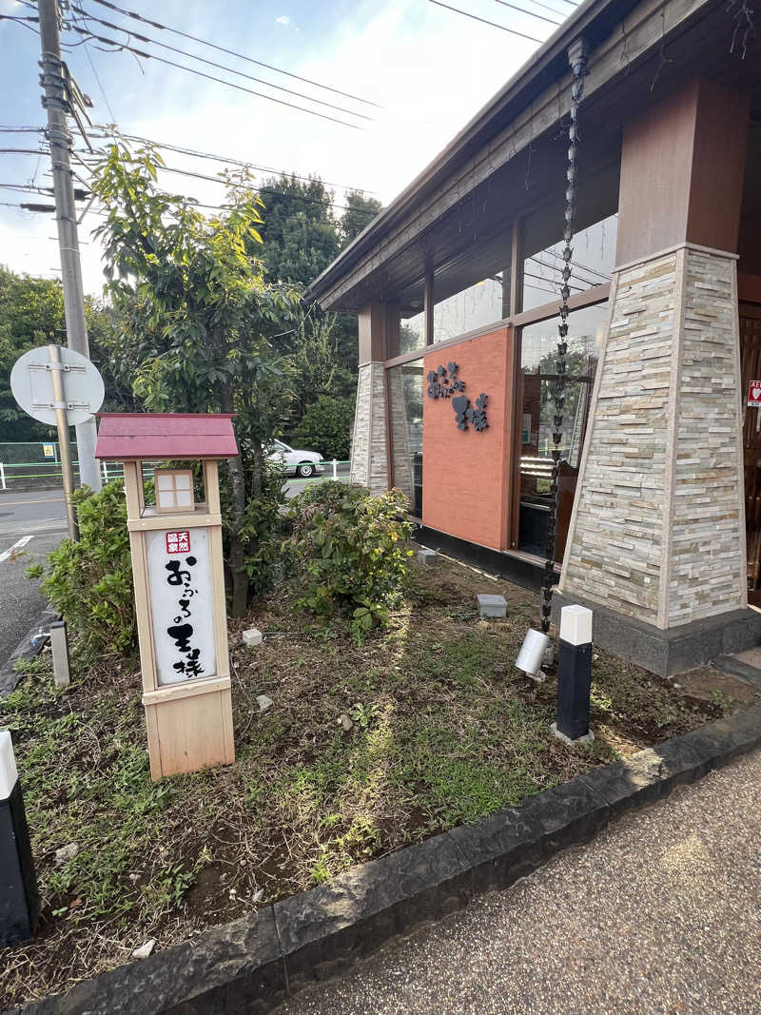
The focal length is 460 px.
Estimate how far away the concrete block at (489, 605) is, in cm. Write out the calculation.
Edge pixels: (476, 606), (507, 606)
Actual span ≈ 26.6 cm
Span in the image = 507 - 476 = 31 px
Depth = focal length × actual span / span in the image = 460 × 26.6 / 31 = 394.7 cm
